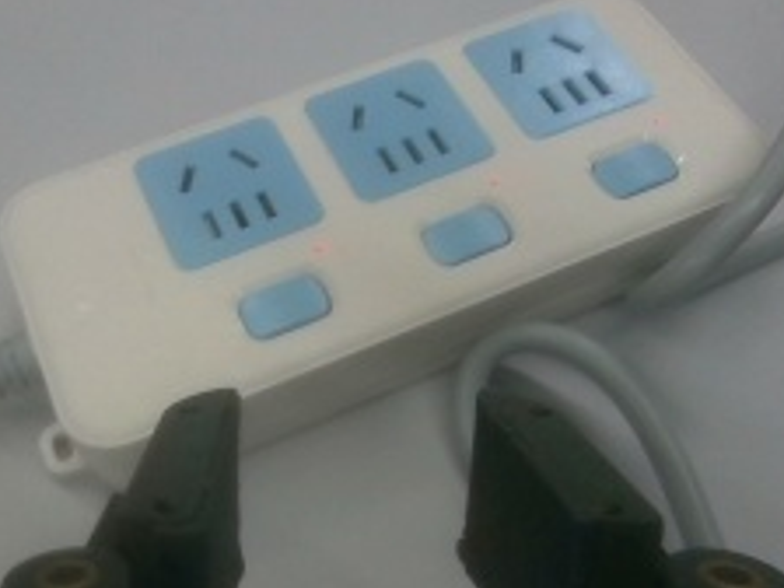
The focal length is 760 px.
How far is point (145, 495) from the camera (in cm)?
7.9
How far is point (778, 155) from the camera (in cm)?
14.6
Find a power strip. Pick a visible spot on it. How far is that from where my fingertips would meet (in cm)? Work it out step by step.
Where the fingertips would meet: at (349, 443), depth ≈ 11.2 cm
Power strip: at (288, 253), depth ≈ 16.1 cm
Forward = object depth - fingertip depth = 16.1 - 11.2 = 4.9 cm
Right of the fingertips ≈ -0.9 cm
Down from the fingertips ≈ -3.7 cm
Total distance = √(forward² + right² + down²) = √(4.9² + (-0.9)² + (-3.7)²) = 6.2 cm
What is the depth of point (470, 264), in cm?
15.8
